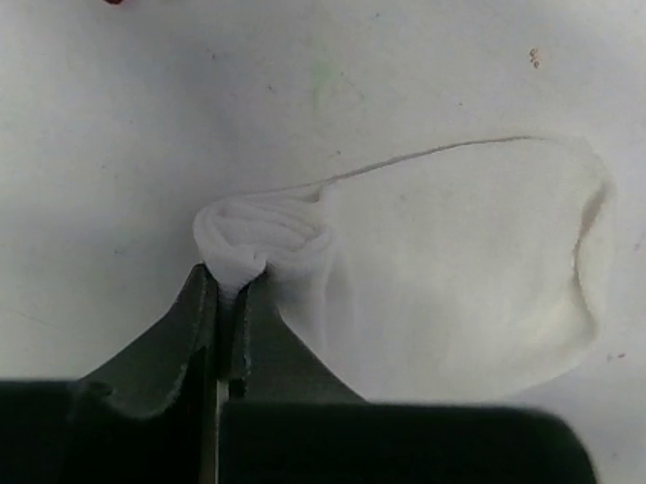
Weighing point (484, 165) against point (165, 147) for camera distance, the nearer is point (165, 147).
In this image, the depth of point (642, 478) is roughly 321 millimeters.
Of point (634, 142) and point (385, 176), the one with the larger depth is point (634, 142).
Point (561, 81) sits 178 millimeters from the camera.
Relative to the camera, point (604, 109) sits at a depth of 189 millimeters.
